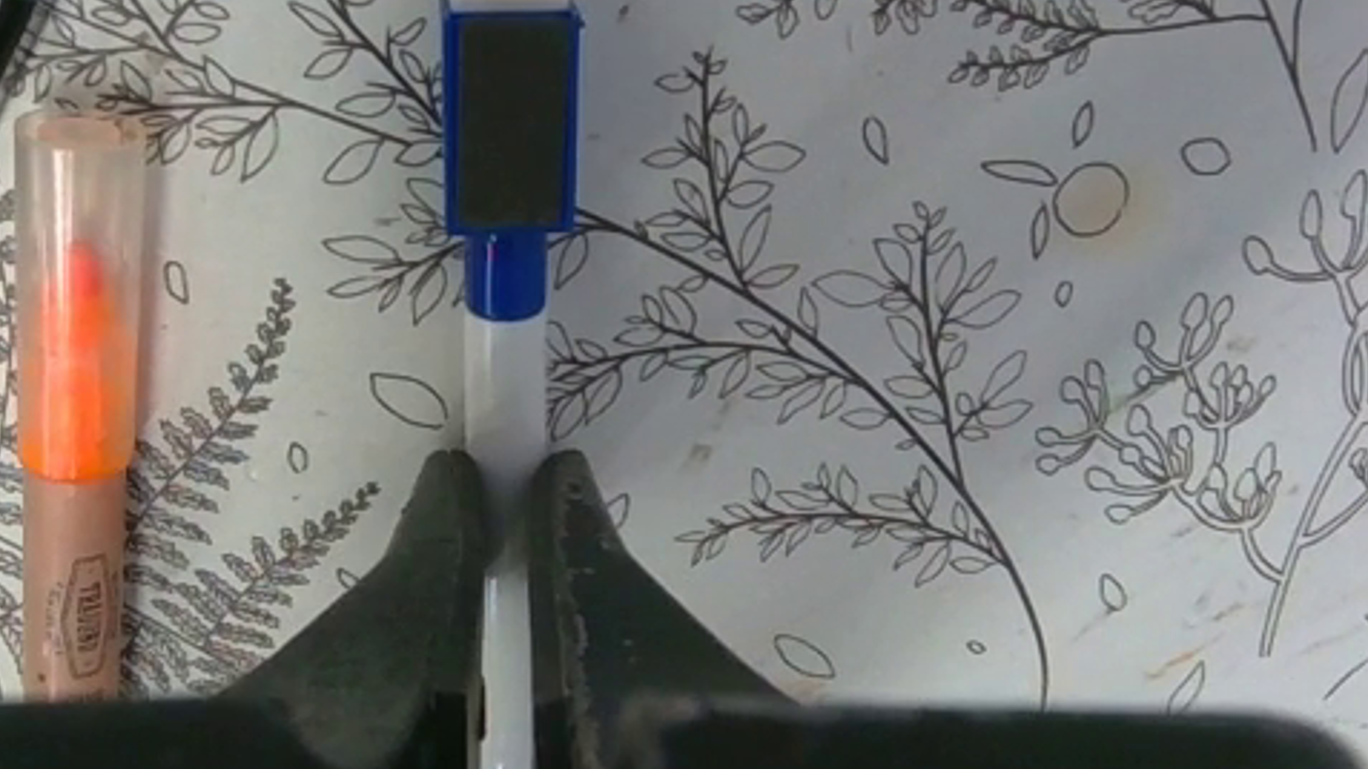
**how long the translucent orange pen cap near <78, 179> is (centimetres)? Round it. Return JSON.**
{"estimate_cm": 4}

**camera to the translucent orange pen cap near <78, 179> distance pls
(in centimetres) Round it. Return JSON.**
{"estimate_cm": 12}

